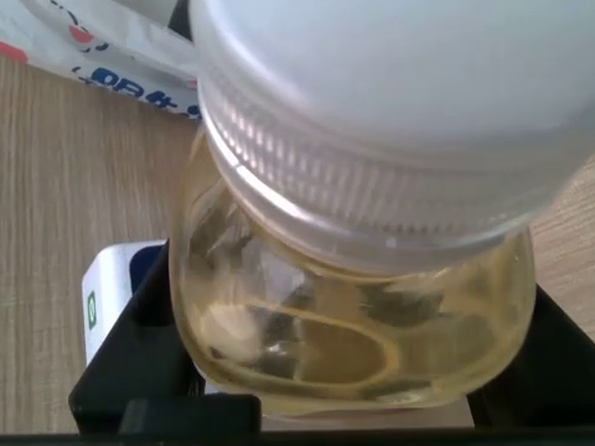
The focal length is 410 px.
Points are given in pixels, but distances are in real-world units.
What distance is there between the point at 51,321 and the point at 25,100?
0.14 metres

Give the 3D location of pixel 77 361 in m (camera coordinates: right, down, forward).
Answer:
(-0.113, 0.071, 0.203)

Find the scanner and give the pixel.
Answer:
(119, 309)

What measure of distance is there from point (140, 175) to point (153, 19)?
9.8 cm

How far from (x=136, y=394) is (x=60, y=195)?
8.01 inches

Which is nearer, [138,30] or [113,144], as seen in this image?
[138,30]

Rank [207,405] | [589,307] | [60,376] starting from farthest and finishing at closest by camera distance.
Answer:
[589,307] > [60,376] > [207,405]

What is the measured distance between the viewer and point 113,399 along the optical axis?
71mm

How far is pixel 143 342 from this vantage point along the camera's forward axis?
0.08 metres

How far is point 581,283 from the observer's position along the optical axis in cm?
31.7

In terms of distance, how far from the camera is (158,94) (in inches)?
10.65

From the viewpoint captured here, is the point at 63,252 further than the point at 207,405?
Yes

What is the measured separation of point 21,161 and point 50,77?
0.07 meters

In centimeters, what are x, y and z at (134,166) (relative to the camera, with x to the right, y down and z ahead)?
(-11.1, -3.9, 27.1)

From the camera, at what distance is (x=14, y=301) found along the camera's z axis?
19.9 cm

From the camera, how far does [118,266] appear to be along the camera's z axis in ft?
0.60

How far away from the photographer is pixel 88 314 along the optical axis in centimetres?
19.2

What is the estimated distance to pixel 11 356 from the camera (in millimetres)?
189

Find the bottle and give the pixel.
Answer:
[361, 273]
